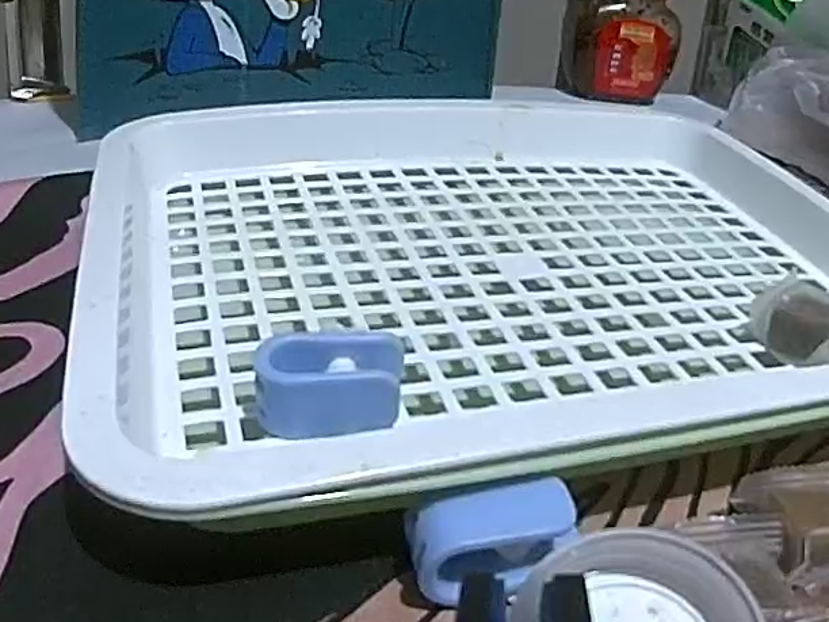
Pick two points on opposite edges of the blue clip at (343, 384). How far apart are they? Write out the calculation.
Physical size ≈ 3.9 cm
Edges: (254, 387), (402, 383)
Apparent size = sqrt((402 - 254)^2 + (387 - 383)^2) = 148 px
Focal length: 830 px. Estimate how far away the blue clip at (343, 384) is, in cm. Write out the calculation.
Depth = focal length * physical size / apparent size = 830 * 3.9 / 148 = 21.9 cm
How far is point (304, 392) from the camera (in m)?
0.210
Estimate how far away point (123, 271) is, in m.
0.239
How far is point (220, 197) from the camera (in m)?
0.338
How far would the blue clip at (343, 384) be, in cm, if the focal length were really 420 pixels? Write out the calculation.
Depth = focal length * physical size / apparent size = 420 * 3.9 / 148 = 11.1 cm
